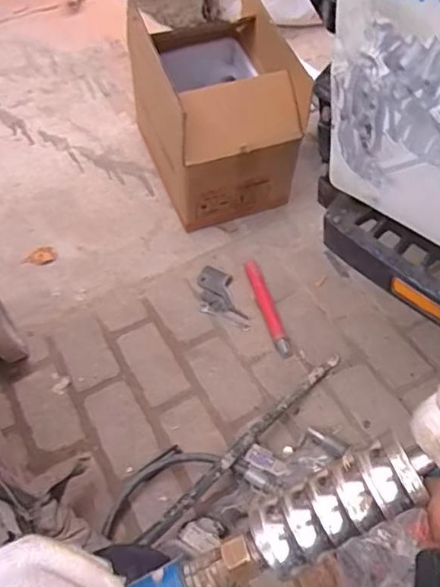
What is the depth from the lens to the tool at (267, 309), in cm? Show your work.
Opposite edges: (248, 261), (287, 357)
True span across the view ≈ 20.8 cm
Apparent span = √((287 - 248)² + (357 - 261)²) = 104 px
Focal length ≈ 560 px
Distance from the camera = focal length · true span / apparent span = 560 · 20.8 / 104 = 112.0 cm
